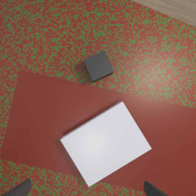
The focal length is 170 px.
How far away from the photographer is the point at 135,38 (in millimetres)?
393

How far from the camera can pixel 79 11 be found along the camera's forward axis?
0.391m

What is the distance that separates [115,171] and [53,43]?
321 millimetres

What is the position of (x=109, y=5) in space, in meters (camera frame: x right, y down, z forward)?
(0.025, -0.210, 0.392)

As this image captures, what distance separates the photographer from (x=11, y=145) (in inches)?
15.16

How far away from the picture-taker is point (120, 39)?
1.286ft

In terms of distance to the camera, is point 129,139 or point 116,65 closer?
point 129,139

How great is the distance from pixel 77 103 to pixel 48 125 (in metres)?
0.082

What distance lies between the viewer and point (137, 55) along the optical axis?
39.3 centimetres

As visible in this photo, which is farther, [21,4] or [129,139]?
[21,4]

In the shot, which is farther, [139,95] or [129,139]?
[139,95]

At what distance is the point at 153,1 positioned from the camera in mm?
1184

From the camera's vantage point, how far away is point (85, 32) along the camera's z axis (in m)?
0.391

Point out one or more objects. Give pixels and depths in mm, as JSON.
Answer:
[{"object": "box", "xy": [105, 143], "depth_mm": 356}, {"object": "block", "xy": [98, 66], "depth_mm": 344}]

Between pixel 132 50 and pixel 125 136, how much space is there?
0.190m

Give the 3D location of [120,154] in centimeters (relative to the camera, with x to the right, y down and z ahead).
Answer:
(4.7, 11.7, 35.7)

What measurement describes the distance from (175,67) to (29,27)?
1.123 ft

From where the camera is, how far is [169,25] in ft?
1.294
